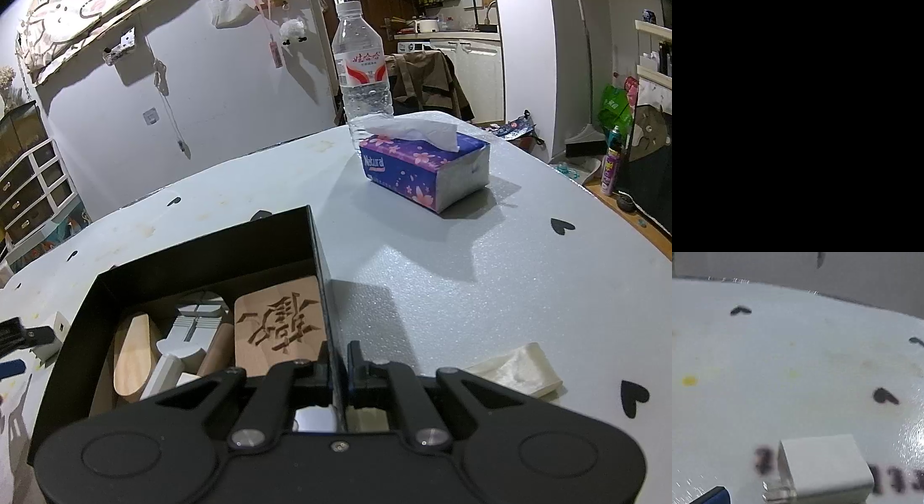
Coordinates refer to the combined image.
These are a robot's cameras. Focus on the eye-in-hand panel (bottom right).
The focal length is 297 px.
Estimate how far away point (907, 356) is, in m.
0.373
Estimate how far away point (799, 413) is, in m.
0.249
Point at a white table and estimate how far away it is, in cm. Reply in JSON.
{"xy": [709, 409], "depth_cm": 22.9}
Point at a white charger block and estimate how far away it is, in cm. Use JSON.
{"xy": [824, 469], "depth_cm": 17.7}
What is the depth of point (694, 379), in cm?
25.1
